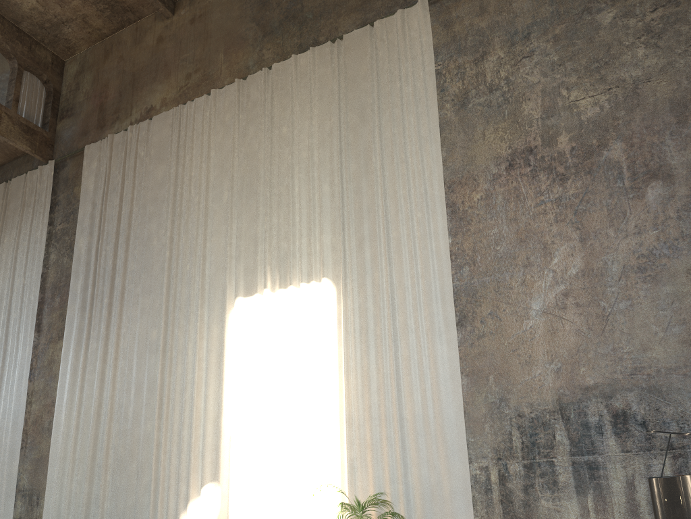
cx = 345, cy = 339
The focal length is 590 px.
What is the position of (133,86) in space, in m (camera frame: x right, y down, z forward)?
(-4.47, -5.33, 12.52)

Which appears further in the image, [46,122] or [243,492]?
[46,122]

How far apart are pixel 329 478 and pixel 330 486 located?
0.81 meters

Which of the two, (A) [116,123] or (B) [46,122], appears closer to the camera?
(A) [116,123]

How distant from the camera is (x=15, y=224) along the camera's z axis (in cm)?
1314

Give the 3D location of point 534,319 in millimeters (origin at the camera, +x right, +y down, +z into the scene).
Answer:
(2350, -246, 7364)

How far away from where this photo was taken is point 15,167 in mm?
14001

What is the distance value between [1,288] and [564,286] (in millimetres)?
11478

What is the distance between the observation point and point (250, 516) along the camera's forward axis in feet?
27.6

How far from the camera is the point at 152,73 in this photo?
1231cm

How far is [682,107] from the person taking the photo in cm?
713

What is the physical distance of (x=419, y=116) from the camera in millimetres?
8709

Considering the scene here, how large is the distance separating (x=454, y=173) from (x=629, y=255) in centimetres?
266

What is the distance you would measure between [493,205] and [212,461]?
218 inches

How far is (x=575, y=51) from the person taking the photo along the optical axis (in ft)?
26.1

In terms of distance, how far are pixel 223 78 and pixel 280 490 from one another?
7.75 m

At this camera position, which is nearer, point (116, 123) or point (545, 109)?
point (545, 109)

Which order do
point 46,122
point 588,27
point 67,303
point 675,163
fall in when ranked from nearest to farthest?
point 675,163, point 588,27, point 67,303, point 46,122

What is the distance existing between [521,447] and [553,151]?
385cm

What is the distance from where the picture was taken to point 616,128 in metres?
7.45

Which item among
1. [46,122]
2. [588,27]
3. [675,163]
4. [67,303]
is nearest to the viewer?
[675,163]

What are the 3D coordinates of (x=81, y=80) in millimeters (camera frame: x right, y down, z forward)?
(-6012, -5917, 13531)

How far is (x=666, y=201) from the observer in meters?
6.97
